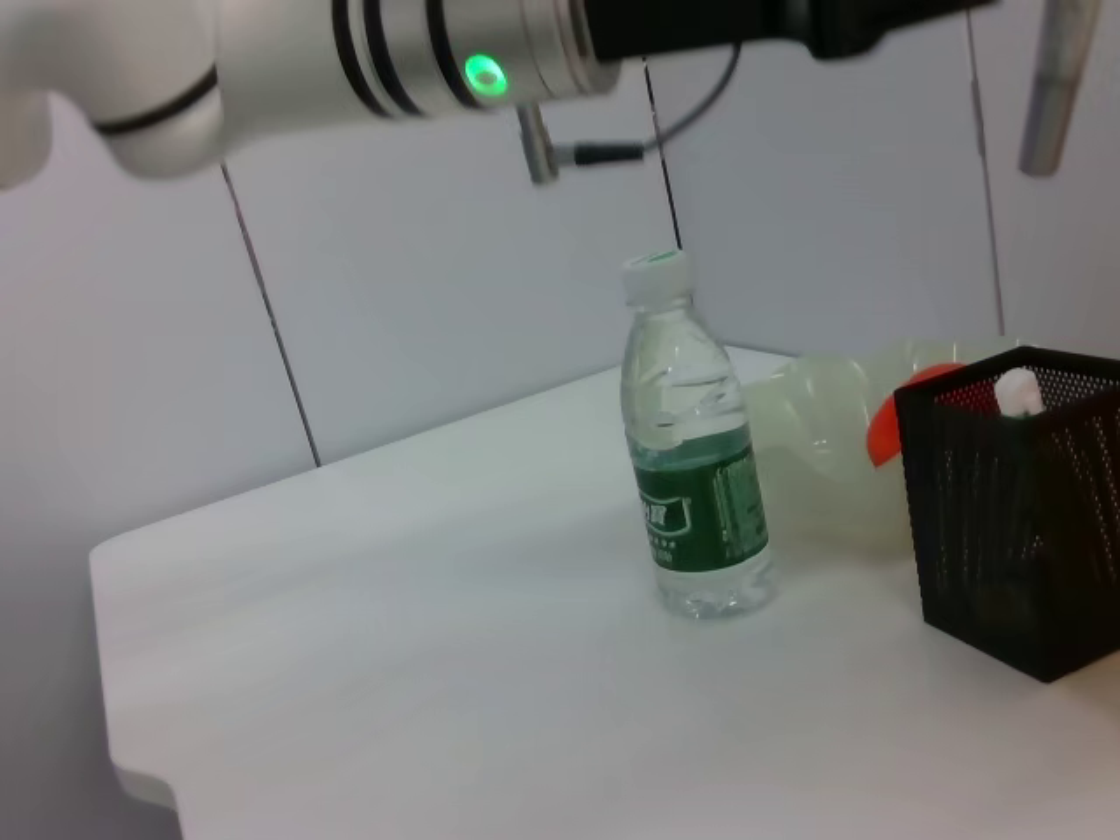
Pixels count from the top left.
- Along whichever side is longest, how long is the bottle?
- 18.0 cm
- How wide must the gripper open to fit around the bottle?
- 5.8 cm
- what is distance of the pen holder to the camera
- 40.9 cm
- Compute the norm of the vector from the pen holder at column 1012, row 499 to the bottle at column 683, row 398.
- 15.3 cm
